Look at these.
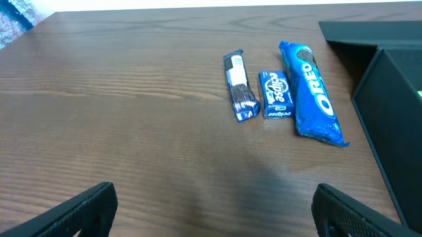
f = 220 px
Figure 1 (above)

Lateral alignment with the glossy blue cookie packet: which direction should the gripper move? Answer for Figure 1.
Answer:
right
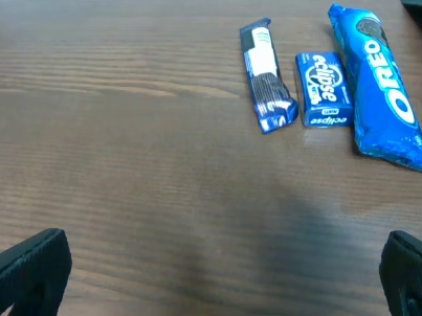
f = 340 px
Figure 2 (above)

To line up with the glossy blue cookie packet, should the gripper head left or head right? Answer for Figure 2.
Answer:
right
